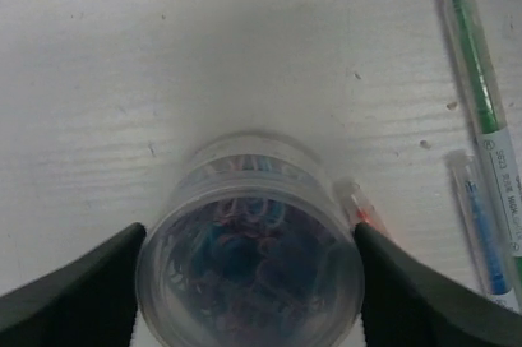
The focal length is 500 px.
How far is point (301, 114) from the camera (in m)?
0.17
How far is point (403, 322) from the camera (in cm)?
9.4
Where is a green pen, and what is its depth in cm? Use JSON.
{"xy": [469, 42], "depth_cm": 15.6}
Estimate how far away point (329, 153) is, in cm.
16.9
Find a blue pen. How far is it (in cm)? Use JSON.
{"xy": [494, 268], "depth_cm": 18.2}
